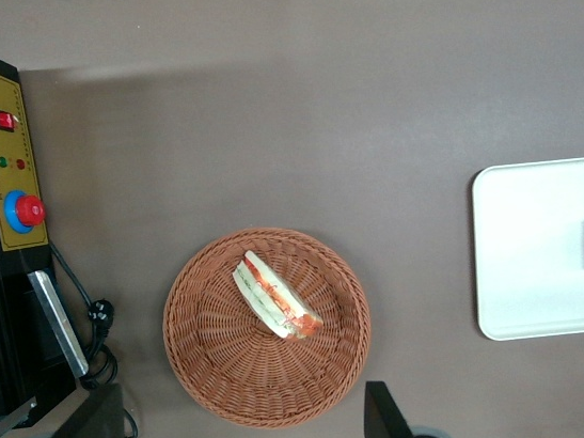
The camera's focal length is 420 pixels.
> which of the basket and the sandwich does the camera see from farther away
the basket
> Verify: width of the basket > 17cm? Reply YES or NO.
YES
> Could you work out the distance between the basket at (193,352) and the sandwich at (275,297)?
17.9cm
